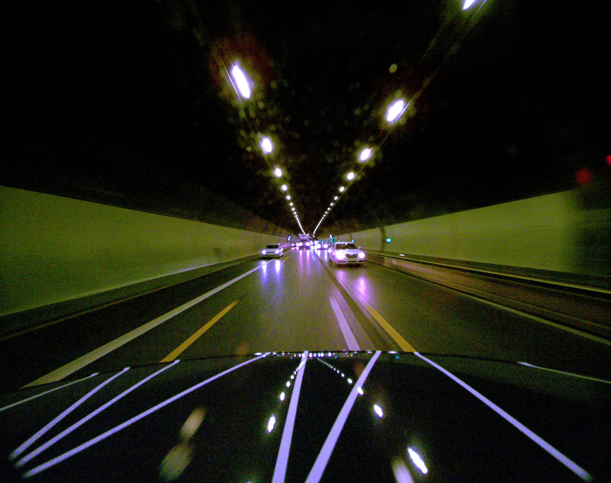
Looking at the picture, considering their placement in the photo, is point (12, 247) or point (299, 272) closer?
point (12, 247)

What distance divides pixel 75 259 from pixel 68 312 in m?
1.98

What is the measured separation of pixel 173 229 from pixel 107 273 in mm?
4246

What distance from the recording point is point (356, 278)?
924 centimetres

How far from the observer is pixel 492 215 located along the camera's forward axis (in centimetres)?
1096

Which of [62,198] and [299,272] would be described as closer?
[62,198]

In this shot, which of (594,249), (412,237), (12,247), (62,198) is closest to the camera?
(12,247)

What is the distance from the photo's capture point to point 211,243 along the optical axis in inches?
632

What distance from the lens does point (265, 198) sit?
22535 millimetres

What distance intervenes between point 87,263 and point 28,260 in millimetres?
1469

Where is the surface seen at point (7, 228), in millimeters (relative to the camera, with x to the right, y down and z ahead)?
(-7169, -370, 5136)

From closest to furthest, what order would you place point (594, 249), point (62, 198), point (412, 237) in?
point (62, 198)
point (594, 249)
point (412, 237)

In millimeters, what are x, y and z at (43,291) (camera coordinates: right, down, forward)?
(-7001, 1250, 5702)

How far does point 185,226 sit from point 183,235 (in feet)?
1.65

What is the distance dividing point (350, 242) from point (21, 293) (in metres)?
46.5

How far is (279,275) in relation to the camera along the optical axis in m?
10.7

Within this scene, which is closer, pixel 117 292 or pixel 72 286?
pixel 72 286

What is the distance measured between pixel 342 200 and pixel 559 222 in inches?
922

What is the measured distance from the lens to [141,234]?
925 cm

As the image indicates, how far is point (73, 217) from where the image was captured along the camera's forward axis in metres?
6.48

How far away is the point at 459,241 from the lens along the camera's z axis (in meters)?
13.6

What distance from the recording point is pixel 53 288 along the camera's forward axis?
594 cm

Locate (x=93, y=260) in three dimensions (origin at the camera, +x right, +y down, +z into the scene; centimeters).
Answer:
(-714, 57, 718)
